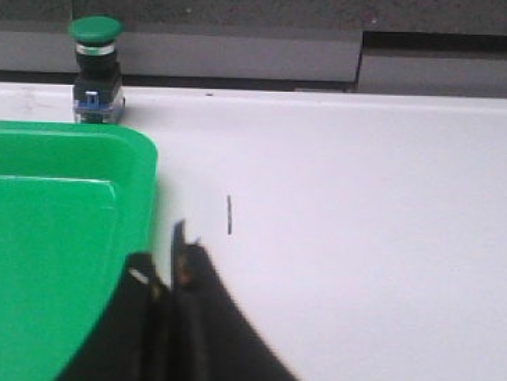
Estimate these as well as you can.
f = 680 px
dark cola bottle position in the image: No dark cola bottle visible
